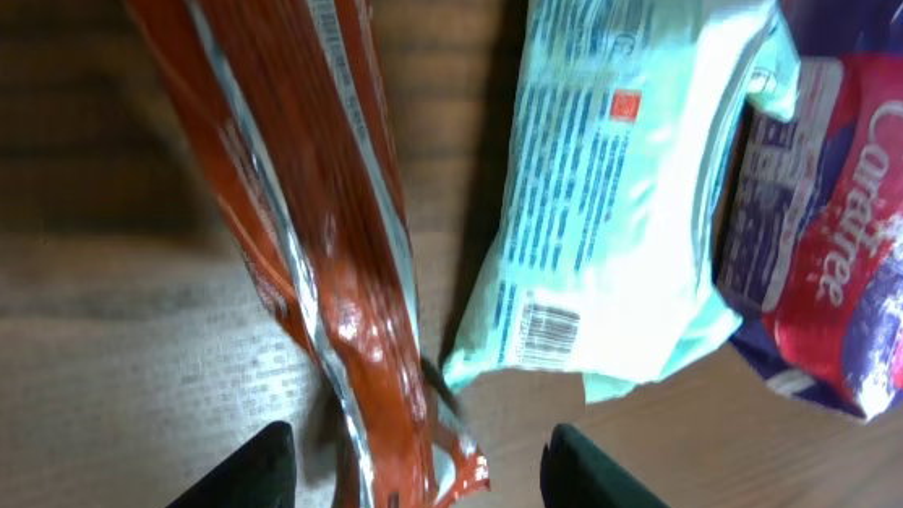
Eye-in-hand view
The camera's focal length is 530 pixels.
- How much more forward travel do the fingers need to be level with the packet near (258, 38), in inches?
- 0.6 in
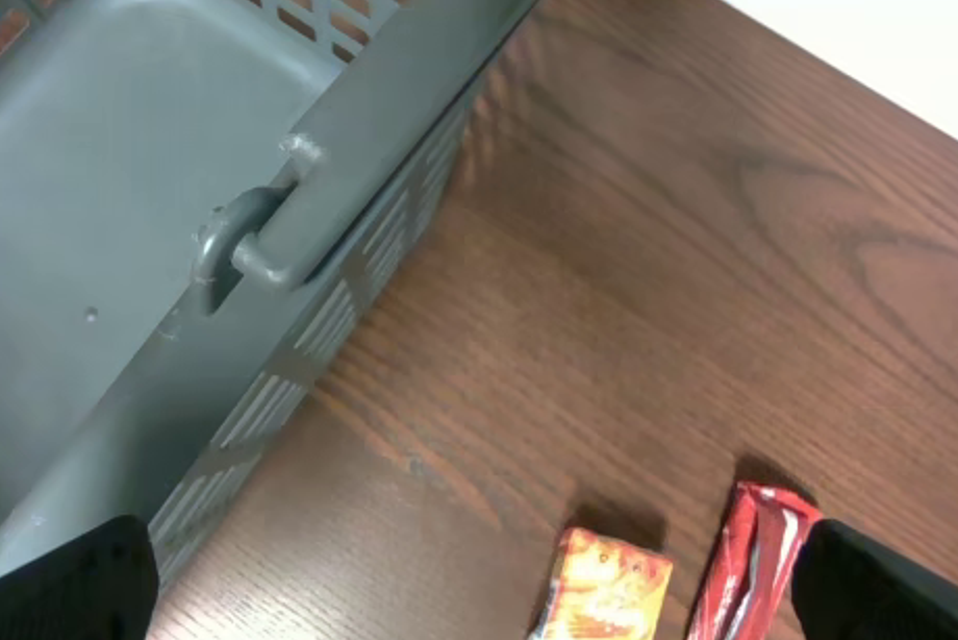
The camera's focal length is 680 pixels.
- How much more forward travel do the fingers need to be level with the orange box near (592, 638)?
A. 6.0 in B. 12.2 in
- A
